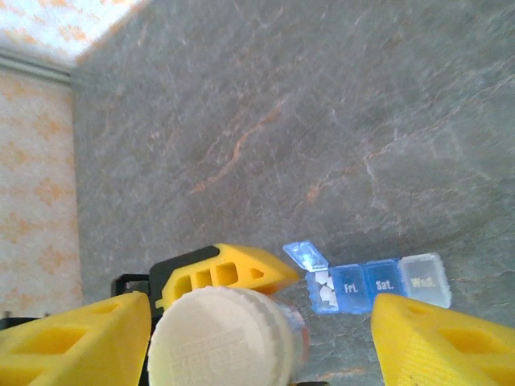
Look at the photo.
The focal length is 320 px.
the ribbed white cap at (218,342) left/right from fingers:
1.3 centimeters left
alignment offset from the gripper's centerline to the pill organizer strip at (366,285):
8.7 centimeters right, 11.1 centimeters down
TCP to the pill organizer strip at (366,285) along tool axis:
13.0 centimeters
